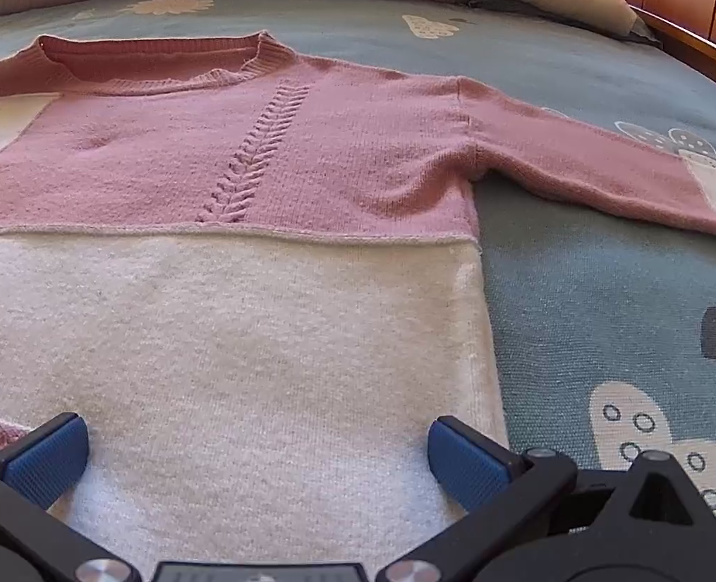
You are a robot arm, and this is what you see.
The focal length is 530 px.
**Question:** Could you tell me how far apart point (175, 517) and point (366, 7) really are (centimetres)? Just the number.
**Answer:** 74.1

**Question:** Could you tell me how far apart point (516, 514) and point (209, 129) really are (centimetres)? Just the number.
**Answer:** 27.8

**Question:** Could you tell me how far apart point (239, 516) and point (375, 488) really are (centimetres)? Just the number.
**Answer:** 3.6

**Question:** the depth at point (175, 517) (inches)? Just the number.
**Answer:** 4.7

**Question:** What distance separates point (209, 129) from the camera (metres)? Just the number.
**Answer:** 0.292

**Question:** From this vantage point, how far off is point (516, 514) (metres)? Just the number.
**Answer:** 0.073

